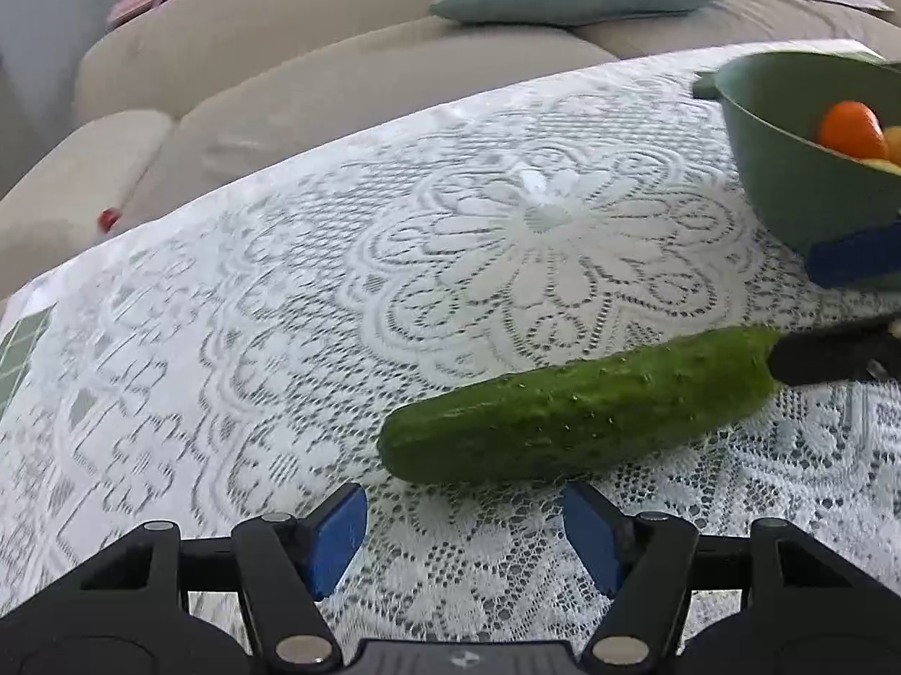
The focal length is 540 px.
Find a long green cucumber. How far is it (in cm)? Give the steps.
Position in the image: (552, 422)
Opposite edges: (572, 362), (595, 469)
Apparent span = sqrt((595 - 572)^2 + (469 - 362)^2) = 109 px
Actual span ≈ 3.8 cm
Depth = focal length * actual span / apparent span = 540 * 3.8 / 109 = 18.8 cm
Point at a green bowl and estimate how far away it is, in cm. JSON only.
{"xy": [808, 194], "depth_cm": 20.1}
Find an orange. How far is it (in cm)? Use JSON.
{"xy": [849, 128], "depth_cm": 21.6}
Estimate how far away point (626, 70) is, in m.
0.503
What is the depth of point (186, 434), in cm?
26.2
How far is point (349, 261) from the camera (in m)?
0.339
